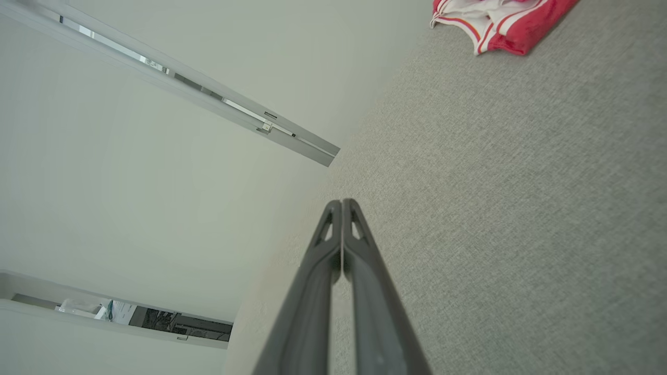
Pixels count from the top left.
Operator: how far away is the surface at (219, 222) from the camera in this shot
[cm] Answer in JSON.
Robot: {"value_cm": 92.4}
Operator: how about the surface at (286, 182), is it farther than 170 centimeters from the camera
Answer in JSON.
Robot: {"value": false}
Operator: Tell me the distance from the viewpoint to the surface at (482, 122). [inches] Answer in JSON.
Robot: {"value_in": 7.9}
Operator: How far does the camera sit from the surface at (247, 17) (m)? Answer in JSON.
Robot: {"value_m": 0.604}
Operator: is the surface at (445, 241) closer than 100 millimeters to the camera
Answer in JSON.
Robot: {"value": false}
